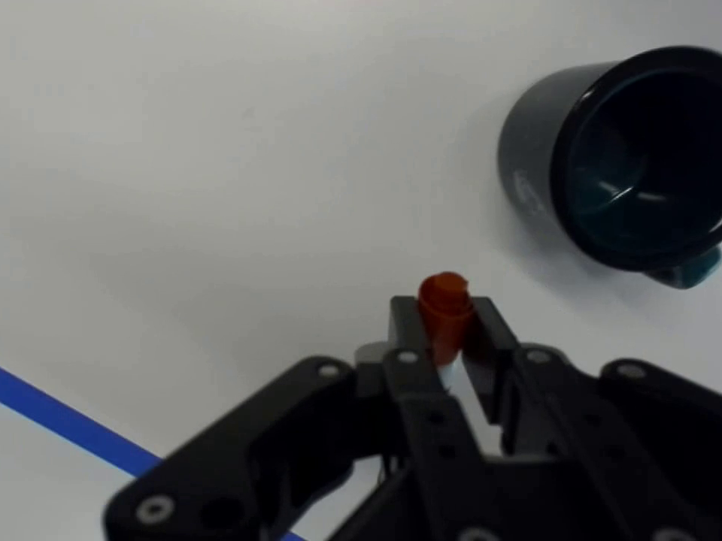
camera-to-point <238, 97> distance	0.318 m
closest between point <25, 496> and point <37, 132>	point <37, 132>
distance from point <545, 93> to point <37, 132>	0.287 m
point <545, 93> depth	0.300 m
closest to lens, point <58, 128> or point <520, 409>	point <520, 409>
